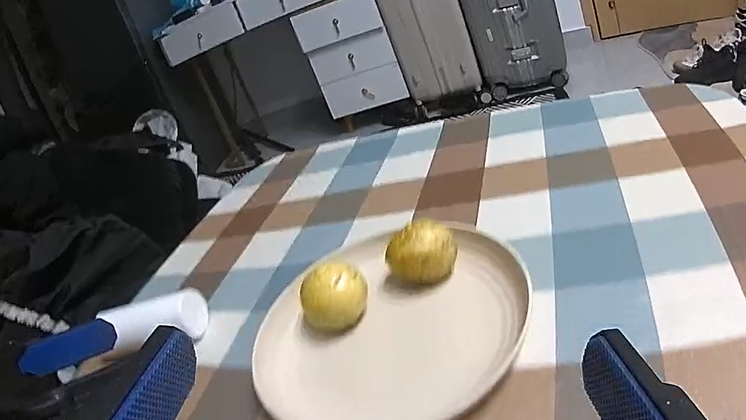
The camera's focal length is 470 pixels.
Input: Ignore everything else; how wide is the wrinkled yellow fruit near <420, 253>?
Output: 5 cm
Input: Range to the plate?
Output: 30 cm
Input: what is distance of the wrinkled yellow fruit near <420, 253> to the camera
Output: 33 cm
